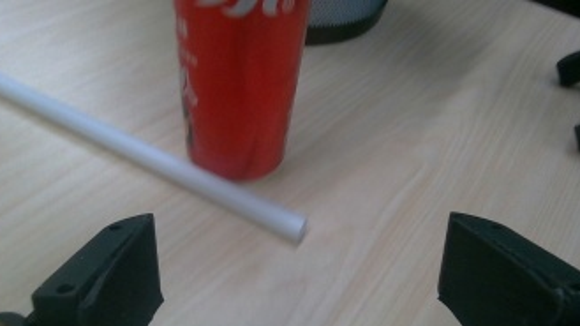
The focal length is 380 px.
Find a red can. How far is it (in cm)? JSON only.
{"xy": [240, 36], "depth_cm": 15.1}
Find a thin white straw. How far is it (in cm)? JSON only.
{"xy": [263, 212], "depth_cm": 20.0}
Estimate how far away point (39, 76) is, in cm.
25.9
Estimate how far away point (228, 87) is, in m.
0.17
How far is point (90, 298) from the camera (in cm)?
6.7
